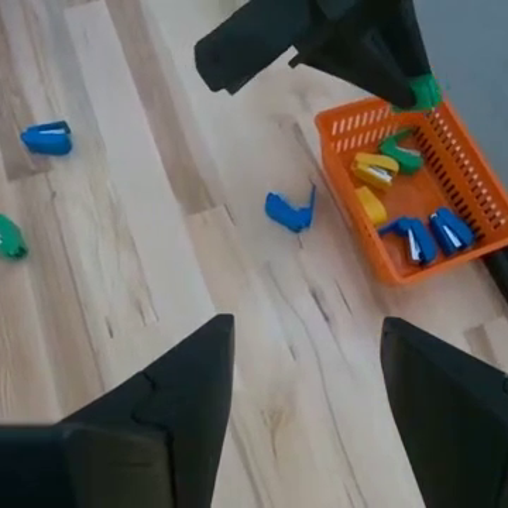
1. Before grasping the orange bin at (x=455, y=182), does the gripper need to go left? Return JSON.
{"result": false}
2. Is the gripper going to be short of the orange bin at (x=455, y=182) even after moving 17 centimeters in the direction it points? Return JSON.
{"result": true}
